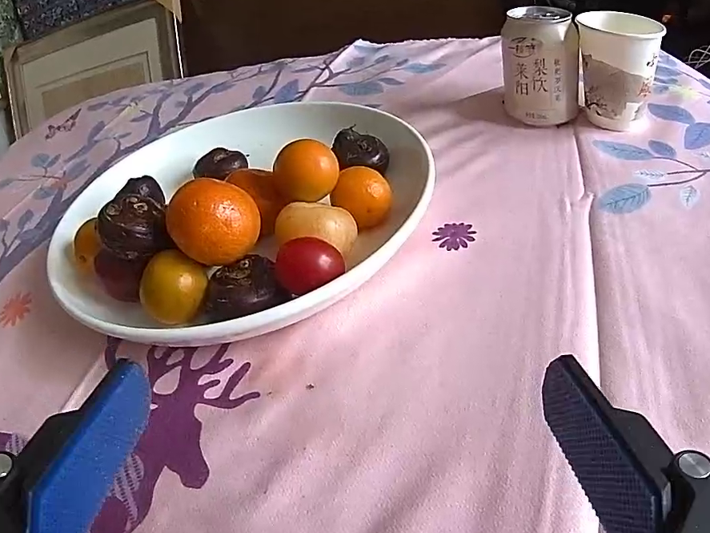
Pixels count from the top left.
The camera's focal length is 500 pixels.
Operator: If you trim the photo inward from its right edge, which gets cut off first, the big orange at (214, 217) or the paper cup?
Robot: The paper cup.
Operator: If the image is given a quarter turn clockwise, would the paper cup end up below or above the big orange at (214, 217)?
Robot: Below.
